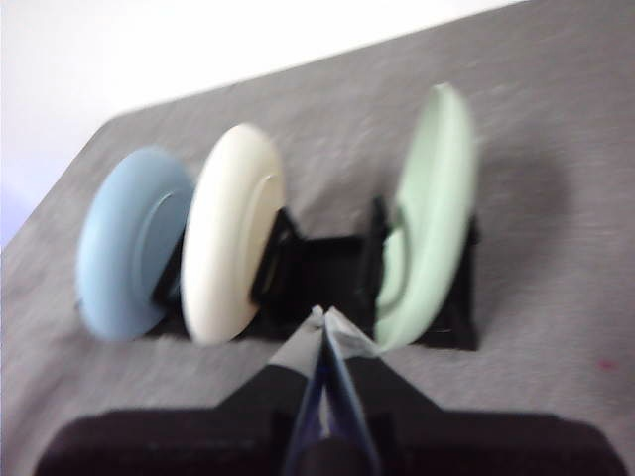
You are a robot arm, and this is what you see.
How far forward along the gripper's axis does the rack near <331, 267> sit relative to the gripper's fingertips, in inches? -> 12.6 in more.
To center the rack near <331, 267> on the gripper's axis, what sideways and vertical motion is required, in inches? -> In the gripper's frame, pointing the fingers straight at the rack near <331, 267> calls for a shift of 0.3 in right and 5.0 in down.
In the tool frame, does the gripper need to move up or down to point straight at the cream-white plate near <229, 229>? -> In the tool frame, the vertical direction toward the cream-white plate near <229, 229> is down.
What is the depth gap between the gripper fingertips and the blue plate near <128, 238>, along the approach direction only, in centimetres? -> It's 26.7 cm.
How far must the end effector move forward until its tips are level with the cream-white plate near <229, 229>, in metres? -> I'd say 0.199 m.
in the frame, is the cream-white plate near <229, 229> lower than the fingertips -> No.
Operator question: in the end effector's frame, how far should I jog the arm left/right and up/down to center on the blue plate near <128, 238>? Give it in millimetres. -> The alignment correction needed for the blue plate near <128, 238> in the tool frame is 175 mm left and 73 mm down.
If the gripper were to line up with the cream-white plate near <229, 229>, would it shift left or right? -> I'm going with left.
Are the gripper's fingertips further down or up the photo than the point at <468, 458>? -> In the photo, the gripper's fingertips appear further up.
